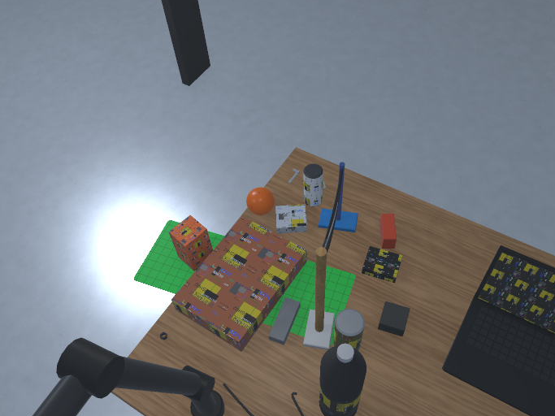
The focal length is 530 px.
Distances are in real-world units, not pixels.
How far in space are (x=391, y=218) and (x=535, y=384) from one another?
1.716 feet

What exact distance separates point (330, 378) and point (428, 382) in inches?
13.68

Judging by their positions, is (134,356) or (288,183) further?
(288,183)

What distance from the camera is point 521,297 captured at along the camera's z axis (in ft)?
4.011

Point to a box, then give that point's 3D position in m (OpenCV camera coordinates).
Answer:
(382, 264), at (0.272, 0.146, 1.358)

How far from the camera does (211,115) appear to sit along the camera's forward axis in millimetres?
2797

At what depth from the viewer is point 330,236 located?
3.963 feet

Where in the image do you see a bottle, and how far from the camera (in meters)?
(341, 382), 0.963 meters

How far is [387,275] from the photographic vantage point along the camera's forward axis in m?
1.339

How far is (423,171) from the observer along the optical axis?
8.177 ft

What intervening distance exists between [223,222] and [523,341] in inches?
56.45

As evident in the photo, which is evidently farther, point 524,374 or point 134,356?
point 134,356

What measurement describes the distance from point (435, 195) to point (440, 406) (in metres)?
1.382

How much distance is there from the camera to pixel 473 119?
267.5 cm

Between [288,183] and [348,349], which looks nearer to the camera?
[348,349]

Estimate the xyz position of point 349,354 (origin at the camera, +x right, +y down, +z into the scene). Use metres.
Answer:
(0.127, 0.261, 0.929)

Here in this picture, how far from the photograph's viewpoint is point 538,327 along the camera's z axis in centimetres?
124.7

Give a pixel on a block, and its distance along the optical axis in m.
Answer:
(388, 231), 1.396 m

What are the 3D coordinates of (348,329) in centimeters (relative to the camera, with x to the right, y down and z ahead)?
(15.7, 26.9, 115.7)

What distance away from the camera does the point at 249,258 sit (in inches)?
53.35
